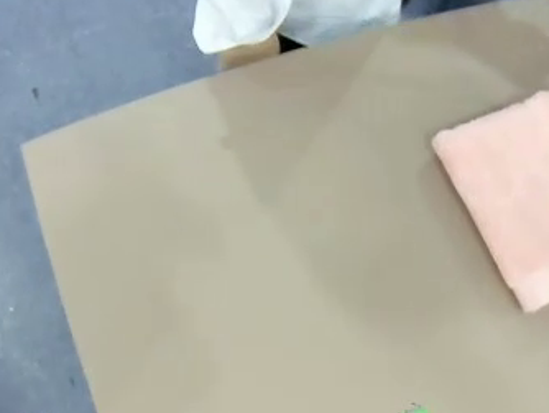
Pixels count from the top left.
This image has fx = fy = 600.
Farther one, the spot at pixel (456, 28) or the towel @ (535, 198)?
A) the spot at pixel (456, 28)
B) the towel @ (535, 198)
A) the spot at pixel (456, 28)

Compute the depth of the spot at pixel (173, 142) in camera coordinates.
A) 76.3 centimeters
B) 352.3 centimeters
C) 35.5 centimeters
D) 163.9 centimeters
A) 76.3 centimeters

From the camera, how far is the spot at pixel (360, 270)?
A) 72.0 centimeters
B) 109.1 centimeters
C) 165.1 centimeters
A) 72.0 centimeters

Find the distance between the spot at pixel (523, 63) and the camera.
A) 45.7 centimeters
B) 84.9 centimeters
B) 84.9 centimeters

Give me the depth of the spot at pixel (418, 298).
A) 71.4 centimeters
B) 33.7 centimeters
A) 71.4 centimeters

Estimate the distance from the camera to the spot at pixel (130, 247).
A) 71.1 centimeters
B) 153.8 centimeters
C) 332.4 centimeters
A) 71.1 centimeters

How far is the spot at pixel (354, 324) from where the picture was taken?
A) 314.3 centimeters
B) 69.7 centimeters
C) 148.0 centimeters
B) 69.7 centimeters

